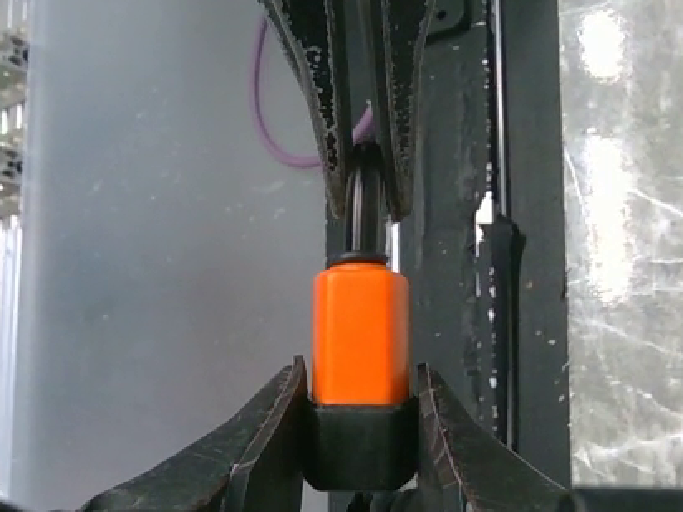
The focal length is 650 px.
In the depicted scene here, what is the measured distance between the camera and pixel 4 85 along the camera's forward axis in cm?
72.1

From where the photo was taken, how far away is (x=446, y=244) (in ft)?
1.273

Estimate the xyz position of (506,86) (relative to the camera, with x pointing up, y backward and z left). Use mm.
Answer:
(100, -389, -98)

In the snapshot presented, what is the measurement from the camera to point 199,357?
496 millimetres

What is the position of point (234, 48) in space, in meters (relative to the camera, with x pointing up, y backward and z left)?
(0.159, -0.521, 0.082)

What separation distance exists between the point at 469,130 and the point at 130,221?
0.315m

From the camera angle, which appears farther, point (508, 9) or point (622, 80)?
point (508, 9)

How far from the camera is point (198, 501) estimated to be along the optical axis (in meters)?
0.071

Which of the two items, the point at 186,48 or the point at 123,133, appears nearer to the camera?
the point at 186,48

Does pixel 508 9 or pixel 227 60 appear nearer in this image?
pixel 508 9

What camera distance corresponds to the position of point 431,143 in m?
0.405

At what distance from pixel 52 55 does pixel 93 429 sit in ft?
1.231

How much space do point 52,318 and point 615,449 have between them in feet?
1.673

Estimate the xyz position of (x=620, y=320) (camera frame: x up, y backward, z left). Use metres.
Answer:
(-0.033, -0.324, -0.144)

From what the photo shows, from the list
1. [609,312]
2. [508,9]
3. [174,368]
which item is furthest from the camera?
[174,368]

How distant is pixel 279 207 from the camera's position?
1.537 ft

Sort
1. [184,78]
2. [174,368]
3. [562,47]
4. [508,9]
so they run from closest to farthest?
[562,47] → [508,9] → [174,368] → [184,78]

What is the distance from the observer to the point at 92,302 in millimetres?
586

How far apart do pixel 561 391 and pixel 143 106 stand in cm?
42.3

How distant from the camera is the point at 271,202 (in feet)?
1.558

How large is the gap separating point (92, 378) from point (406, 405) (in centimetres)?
51.1

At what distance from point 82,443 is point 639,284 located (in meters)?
0.474

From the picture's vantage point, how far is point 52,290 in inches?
24.65
